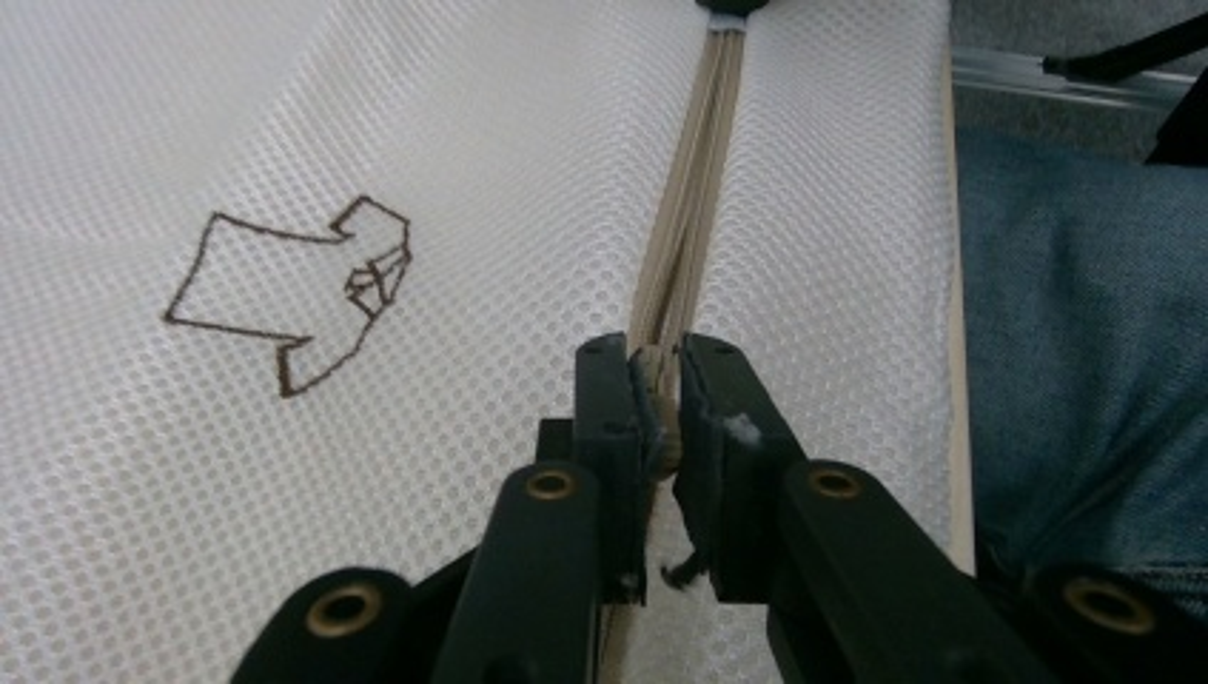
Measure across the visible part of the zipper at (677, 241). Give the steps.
Real size ≈ 1.5 cm
Edges: (649, 237), (705, 246)
Apparent size = √((705 − 649)² + (246 − 237)²) = 57 px
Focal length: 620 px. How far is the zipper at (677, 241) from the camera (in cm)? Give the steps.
Distance from the camera = focal length × real size ÷ apparent size = 620 × 1.5 ÷ 57 = 16.3 cm
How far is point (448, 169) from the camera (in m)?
0.183
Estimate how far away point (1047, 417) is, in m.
0.225
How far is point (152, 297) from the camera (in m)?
0.161
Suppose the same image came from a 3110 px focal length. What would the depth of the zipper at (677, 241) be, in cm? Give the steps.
Distance from the camera = focal length × real size ÷ apparent size = 3110 × 1.5 ÷ 57 = 81.8 cm
